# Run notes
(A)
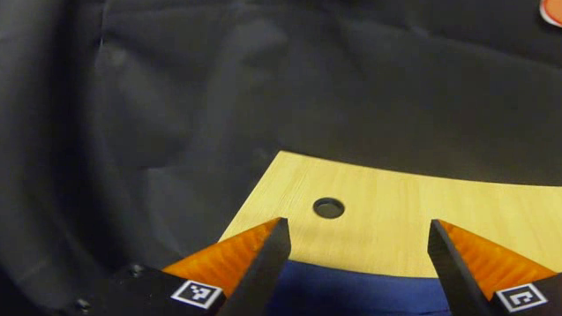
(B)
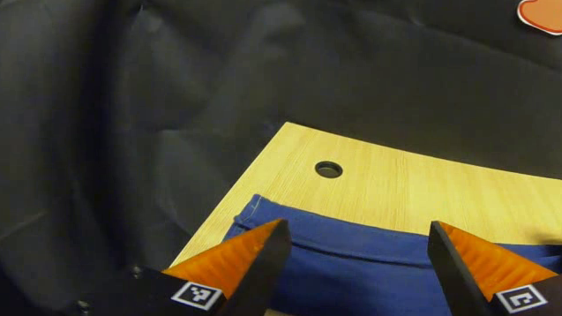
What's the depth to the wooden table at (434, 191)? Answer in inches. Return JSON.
{"value_in": 20.9}

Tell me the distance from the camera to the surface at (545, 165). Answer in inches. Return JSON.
{"value_in": 19.8}

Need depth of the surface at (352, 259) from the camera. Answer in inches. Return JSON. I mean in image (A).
{"value_in": 15.8}

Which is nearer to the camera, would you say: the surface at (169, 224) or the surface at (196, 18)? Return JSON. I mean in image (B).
{"value": "surface at (196, 18)"}

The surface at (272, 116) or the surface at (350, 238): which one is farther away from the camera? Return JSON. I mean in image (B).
{"value": "surface at (272, 116)"}

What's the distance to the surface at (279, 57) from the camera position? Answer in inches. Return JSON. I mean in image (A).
{"value_in": 18.3}

